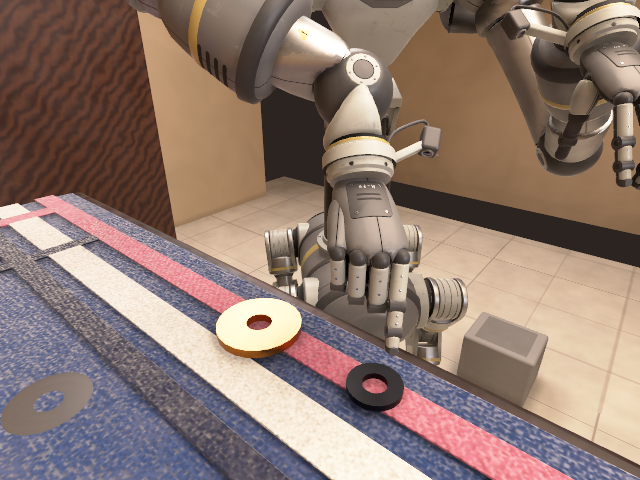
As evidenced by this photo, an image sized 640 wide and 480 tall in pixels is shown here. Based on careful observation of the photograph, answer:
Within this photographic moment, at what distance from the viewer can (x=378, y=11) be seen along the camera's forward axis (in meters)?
0.659

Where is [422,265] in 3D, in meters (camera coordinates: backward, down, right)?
(-2.102, 0.134, 0.538)

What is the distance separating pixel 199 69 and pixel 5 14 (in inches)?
56.38

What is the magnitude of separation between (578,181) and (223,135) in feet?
7.558

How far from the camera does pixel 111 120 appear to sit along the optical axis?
1.284m

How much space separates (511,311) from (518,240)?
0.786 metres

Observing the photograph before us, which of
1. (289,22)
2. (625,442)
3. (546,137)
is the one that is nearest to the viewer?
(289,22)

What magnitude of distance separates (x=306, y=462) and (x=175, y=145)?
235.8 cm

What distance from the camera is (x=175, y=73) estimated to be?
227.2 centimetres

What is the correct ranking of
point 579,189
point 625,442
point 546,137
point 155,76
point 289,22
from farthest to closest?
point 579,189
point 155,76
point 625,442
point 546,137
point 289,22

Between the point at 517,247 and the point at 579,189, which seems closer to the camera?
the point at 517,247

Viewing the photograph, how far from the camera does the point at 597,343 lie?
5.078 feet

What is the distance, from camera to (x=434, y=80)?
2913 millimetres

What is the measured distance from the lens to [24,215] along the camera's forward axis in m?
0.798

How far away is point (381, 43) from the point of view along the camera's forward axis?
719 millimetres

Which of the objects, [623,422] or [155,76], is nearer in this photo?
[623,422]

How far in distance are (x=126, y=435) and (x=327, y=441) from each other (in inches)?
6.94

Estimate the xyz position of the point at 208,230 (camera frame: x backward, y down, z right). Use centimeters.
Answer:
(-251.0, -6.0, -69.9)

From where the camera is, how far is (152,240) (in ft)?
2.314

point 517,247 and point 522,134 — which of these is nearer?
point 517,247

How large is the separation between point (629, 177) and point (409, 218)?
7.660ft

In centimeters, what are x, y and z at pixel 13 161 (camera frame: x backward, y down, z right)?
(-111.6, -21.9, -85.4)

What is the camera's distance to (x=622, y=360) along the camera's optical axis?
4.802 ft
